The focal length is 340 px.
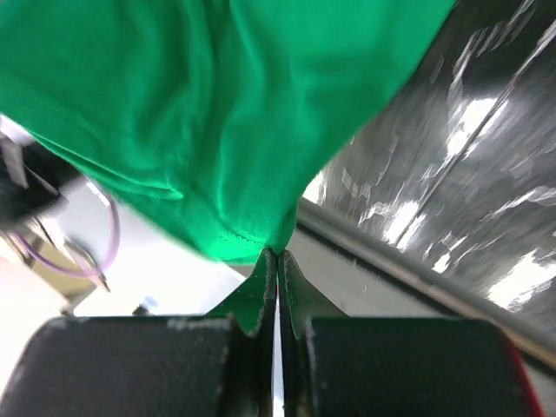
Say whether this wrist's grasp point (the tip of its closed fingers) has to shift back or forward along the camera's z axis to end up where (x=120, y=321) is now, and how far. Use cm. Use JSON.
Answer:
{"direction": "back", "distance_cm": 11.5}

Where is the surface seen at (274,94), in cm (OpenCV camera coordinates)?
(-0.4, -6.3, 18.2)

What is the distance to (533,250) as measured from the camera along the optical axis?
19.2 cm

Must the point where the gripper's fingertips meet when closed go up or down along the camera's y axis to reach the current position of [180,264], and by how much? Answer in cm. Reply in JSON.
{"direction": "down", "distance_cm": 5.4}

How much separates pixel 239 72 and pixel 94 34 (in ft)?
0.252

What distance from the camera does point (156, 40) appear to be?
18.2 centimetres

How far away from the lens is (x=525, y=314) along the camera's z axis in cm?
22.0

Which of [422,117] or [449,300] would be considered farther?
[449,300]

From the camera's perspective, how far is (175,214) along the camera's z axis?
195 mm

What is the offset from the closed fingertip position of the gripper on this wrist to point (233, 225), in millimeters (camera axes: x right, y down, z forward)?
(-24, -12, 35)

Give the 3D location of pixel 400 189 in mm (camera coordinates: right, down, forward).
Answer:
(76, -14, 216)

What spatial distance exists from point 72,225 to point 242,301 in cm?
70.3

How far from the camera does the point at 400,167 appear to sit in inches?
8.12

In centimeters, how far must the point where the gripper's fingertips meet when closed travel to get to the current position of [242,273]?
25.1

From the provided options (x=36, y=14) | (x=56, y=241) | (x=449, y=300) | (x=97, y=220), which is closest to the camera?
(x=36, y=14)

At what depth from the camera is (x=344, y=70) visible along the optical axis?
173 mm

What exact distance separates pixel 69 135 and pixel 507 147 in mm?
222

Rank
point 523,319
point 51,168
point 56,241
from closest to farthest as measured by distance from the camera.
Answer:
point 523,319
point 51,168
point 56,241

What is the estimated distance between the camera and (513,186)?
0.581 ft

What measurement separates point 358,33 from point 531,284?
0.589 feet

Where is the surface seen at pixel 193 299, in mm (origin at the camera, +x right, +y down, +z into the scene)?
(-139, 137, 534)

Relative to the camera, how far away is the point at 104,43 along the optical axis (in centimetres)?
17.7

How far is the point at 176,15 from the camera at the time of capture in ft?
0.599

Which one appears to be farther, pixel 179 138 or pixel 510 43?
pixel 179 138

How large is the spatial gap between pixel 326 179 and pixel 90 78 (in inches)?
6.13

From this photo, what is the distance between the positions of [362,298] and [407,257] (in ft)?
0.234

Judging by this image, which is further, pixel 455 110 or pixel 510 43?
pixel 455 110
